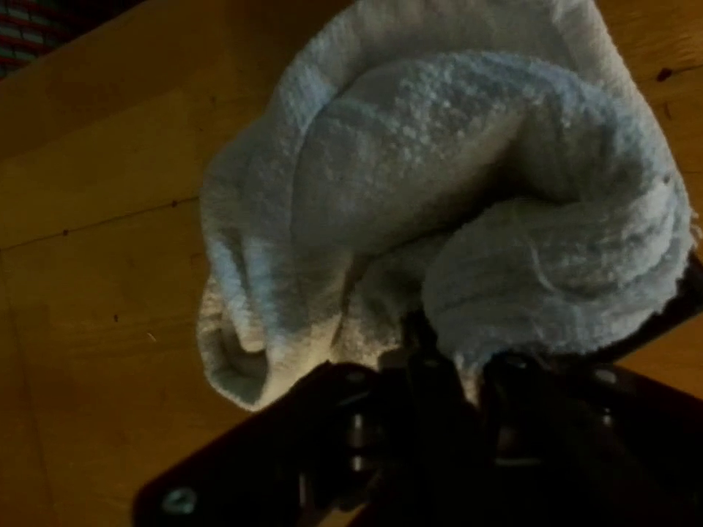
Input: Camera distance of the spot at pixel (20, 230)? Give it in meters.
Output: 0.479 m or so.
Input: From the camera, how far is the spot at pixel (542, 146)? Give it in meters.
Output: About 0.129 m from the camera.
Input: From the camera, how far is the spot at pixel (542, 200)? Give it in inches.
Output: Maybe 5.4 in.
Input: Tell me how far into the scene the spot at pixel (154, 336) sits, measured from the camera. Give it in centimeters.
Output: Its depth is about 41.1 cm.
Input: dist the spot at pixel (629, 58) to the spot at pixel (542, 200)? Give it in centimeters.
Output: It comes to 15.4 cm.
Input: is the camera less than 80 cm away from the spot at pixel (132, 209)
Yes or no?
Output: Yes.
